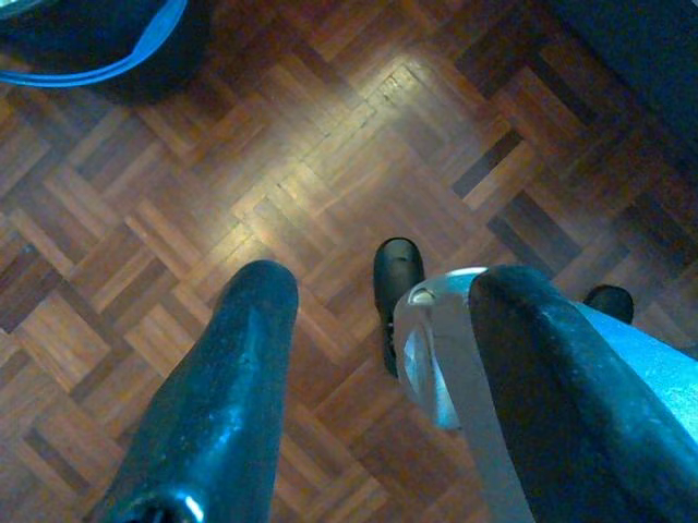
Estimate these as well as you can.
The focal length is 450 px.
measured depth of the spot at <466, 110> = 62 centimeters.
the spot at <589, 192> distance from lens = 62 centimeters.
depth at the spot at <313, 317> = 64 centimeters.
the spot at <315, 306> depth estimate = 64 centimeters.
the spot at <72, 255> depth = 65 centimeters.
est. distance the spot at <589, 192> to the spot at <72, 255> = 76 centimeters.
the spot at <353, 413> camera depth = 64 centimeters.
